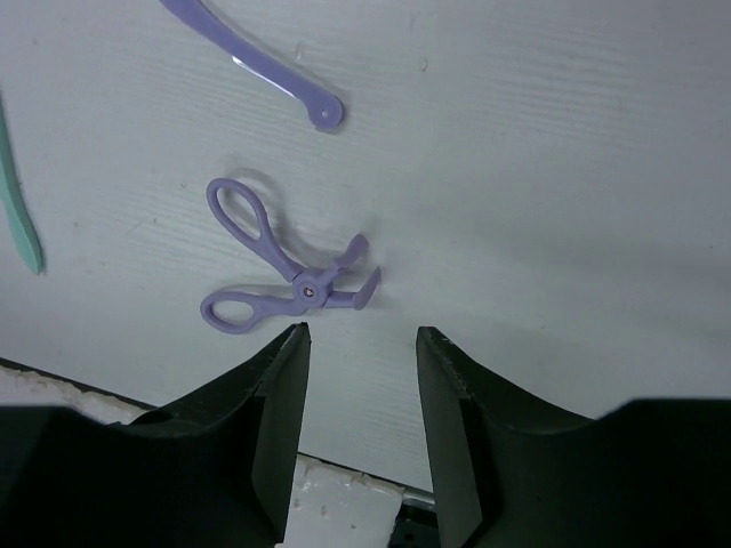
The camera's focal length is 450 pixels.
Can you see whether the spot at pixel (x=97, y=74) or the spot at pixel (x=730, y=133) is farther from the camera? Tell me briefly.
It's the spot at pixel (x=97, y=74).
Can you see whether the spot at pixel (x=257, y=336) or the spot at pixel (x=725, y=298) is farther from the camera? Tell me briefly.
It's the spot at pixel (x=257, y=336).
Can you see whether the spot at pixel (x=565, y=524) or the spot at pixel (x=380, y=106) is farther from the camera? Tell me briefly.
It's the spot at pixel (x=380, y=106).
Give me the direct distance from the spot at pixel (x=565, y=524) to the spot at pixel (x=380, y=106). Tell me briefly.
174 millimeters
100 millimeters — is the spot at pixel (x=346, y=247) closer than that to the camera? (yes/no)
no
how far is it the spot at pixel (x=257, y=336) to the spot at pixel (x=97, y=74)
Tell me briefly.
They're about 148 millimeters apart.
